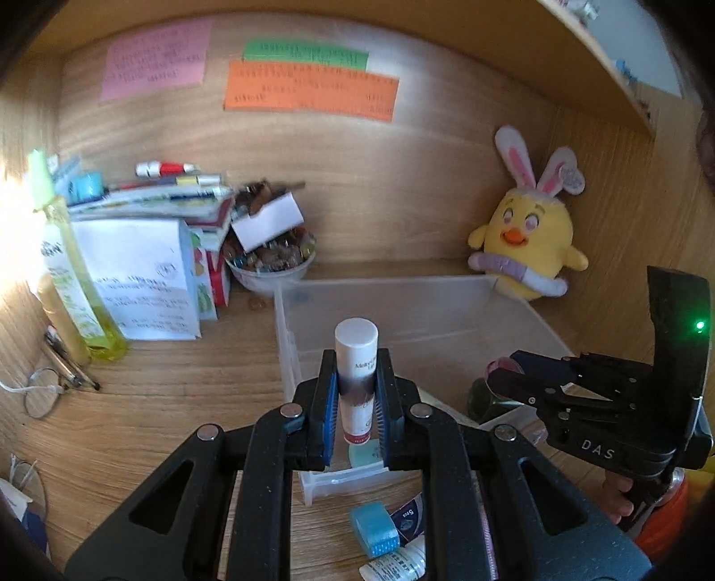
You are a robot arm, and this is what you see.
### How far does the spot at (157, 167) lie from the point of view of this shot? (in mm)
234 mm.

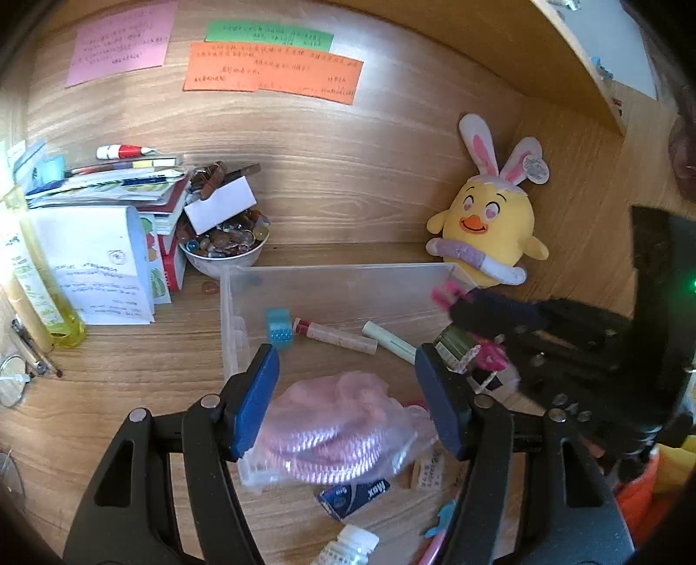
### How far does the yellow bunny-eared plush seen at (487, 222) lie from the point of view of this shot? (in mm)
341 mm.

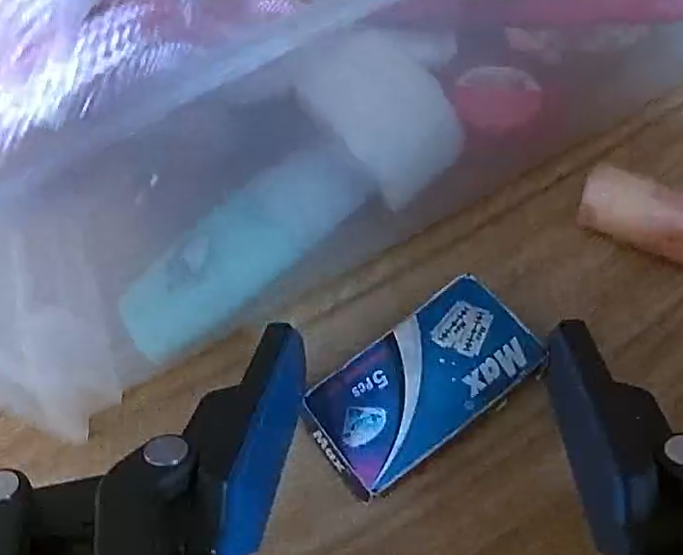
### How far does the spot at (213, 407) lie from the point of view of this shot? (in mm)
97 mm.

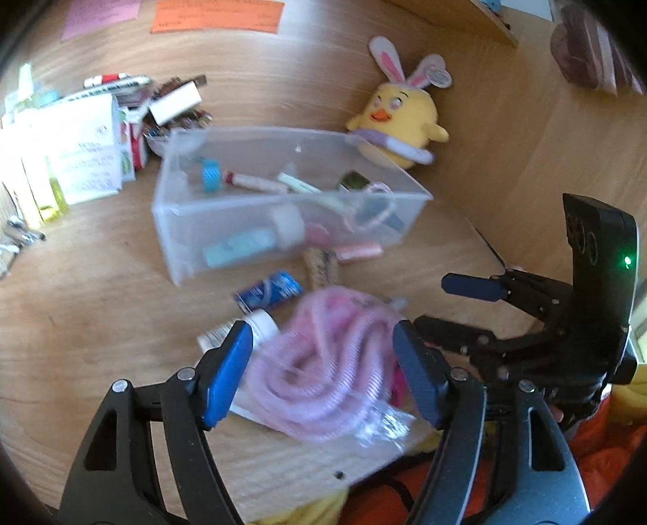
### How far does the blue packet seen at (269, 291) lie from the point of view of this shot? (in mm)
195 mm.

